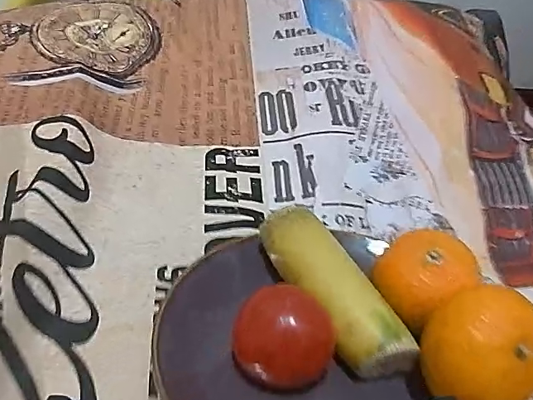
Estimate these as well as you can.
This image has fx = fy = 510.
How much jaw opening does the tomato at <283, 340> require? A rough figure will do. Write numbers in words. five centimetres
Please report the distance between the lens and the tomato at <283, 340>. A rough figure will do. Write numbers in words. twenty-three centimetres
